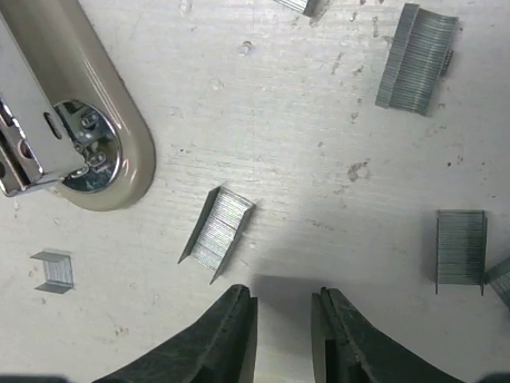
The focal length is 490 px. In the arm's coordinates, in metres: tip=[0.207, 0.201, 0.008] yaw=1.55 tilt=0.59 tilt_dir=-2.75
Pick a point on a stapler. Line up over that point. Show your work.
Stapler: at (41, 101)
Spot straight below the gripper: (286, 288)
Gap right in the picture ≈ -0.061 m
Gap up in the picture ≈ 0.058 m
Picture right, in the arm's axes = (cos(yaw), sin(yaw)) = (cos(1.55), sin(1.55)) = (0.021, 1.000)
Picture up, in the arm's axes = (-sin(yaw), cos(yaw)) = (-1.000, 0.021)
Move = gap right · picture right + gap up · picture up = -0.061 · (0.021, 1.000) + 0.058 · (-1.000, 0.021) = (-0.059, -0.060) m
Goal = tip + move = (0.207, 0.201) + (-0.059, -0.060) = (0.148, 0.141) m
Length of the move = √((-0.059)² + (-0.060)²) = 0.084 m
Lined up already (within 0.02 m)? 0.084 ≥ 0.02, so no
